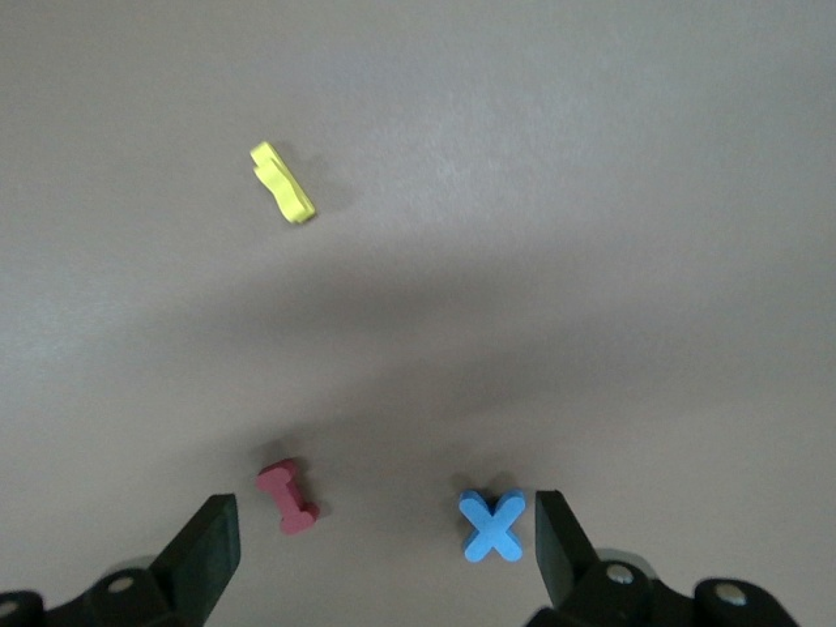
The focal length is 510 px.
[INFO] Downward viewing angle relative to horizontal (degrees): 80°
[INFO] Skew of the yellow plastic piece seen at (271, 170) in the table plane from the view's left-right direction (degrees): 55°
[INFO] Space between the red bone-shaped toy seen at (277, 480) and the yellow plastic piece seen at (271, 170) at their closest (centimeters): 10 centimeters
